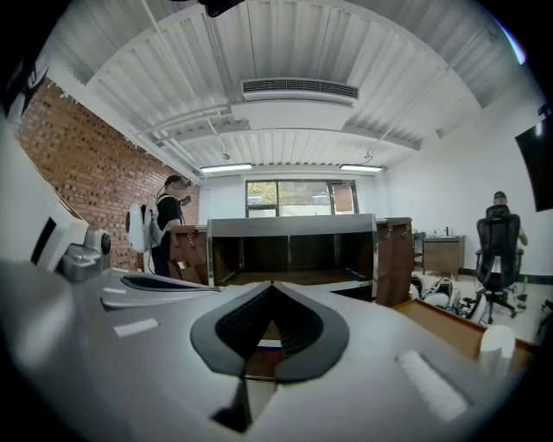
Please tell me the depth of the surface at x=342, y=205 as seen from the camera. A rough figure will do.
146 inches.

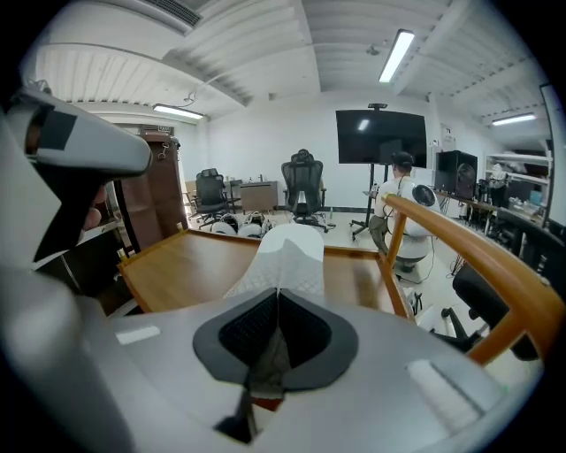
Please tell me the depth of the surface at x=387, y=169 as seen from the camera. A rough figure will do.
56 inches.

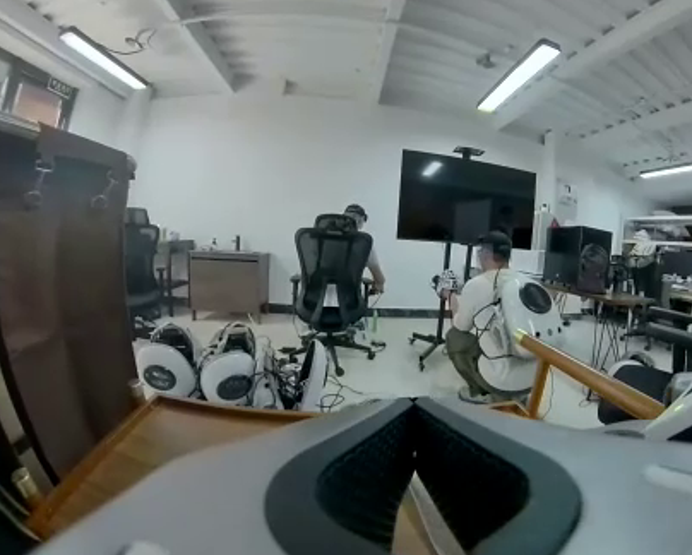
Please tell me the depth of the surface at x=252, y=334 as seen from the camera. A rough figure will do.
62 inches.

